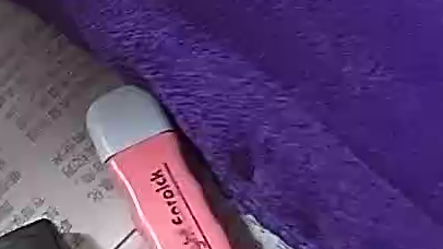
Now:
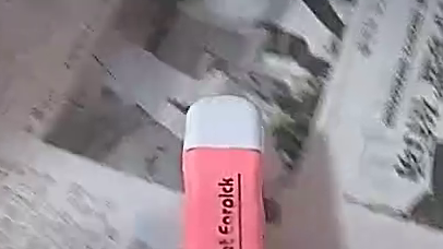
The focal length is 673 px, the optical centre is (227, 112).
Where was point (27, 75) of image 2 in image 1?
out of view
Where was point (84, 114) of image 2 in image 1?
out of view
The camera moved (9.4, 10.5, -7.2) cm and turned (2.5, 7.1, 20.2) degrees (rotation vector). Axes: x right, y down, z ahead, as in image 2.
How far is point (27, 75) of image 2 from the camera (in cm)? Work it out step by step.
In image 1: out of view, so can't triangulate
Estimated depth ≈ 16.8 cm
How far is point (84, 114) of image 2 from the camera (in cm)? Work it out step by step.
In image 1: out of view, so can't triangulate
Estimated depth ≈ 16.2 cm
